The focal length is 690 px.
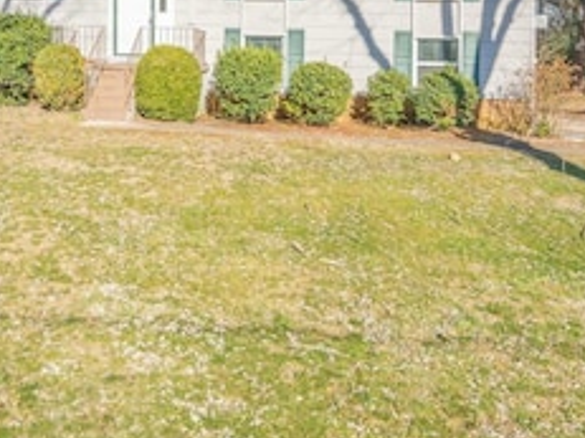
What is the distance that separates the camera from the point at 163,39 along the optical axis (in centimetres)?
1405

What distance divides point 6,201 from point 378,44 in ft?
29.6

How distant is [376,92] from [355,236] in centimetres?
690

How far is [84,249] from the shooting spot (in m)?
5.43

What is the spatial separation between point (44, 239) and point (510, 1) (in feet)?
35.4

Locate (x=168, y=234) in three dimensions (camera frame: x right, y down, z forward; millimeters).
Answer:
(-1066, 97, 5872)

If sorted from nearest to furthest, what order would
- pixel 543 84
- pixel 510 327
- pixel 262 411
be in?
pixel 262 411 < pixel 510 327 < pixel 543 84

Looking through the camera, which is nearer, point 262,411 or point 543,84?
point 262,411

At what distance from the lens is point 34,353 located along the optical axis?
3919 millimetres

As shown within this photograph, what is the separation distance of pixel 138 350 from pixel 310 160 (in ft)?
17.1

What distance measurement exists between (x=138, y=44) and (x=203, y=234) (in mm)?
9477

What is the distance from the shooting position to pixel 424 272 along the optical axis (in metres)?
5.39

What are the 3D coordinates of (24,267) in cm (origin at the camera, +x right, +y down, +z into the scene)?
(-197, 32, 505)

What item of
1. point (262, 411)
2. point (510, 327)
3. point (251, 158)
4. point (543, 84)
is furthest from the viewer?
point (543, 84)

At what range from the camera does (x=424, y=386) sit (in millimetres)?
3864

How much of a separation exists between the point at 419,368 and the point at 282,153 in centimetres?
559

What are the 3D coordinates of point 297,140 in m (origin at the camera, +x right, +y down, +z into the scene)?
(0.06, -1.24, 10.41)

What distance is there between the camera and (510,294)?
507 centimetres

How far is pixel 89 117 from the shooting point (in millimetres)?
11315

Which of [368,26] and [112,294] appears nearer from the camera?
[112,294]

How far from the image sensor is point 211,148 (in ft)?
30.6

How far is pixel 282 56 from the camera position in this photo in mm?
12913

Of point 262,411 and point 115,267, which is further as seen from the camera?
point 115,267
